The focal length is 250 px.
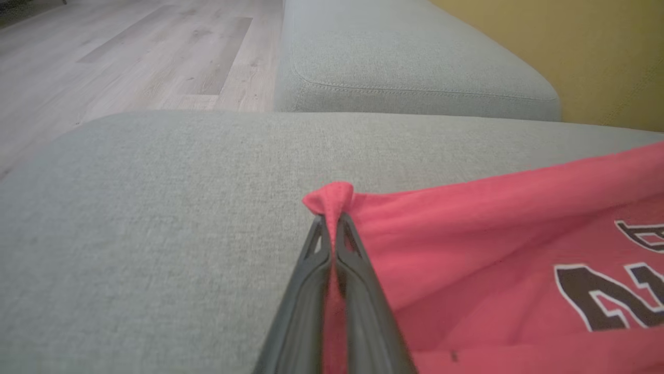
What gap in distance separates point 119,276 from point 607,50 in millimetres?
761

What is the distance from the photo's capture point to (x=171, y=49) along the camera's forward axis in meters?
1.32

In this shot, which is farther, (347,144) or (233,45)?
(233,45)

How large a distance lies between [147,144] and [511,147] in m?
0.33

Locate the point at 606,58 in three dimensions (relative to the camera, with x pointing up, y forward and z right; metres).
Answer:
(0.255, 0.439, 0.514)

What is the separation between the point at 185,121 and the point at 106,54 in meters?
1.53

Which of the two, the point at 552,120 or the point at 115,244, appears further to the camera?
the point at 552,120

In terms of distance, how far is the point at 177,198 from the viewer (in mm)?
166

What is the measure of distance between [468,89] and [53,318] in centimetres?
54.5

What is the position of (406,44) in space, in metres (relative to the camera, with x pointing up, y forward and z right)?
(0.284, 0.474, 0.142)

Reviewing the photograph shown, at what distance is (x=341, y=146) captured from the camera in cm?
21.9

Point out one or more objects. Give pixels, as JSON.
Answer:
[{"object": "red tuft", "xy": [332, 200]}]

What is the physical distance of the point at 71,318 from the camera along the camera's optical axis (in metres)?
0.11

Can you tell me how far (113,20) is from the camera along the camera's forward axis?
5.266 feet

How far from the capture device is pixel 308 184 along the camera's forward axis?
0.591ft

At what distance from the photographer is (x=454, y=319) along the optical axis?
0.12 meters

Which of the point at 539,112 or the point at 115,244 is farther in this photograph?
the point at 539,112

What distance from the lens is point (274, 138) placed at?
0.738 ft
